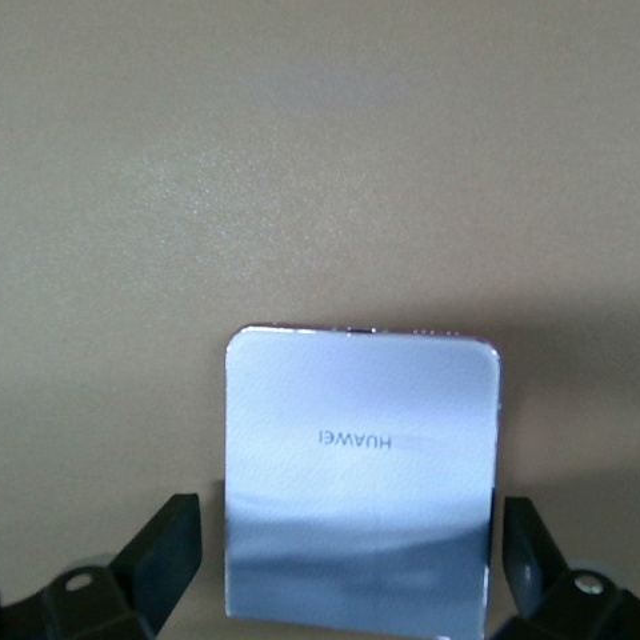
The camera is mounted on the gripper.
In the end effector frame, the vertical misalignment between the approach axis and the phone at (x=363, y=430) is 3.3 cm up.
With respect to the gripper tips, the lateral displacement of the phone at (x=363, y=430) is 0.3 cm right.
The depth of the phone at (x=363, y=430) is 14.2 cm.
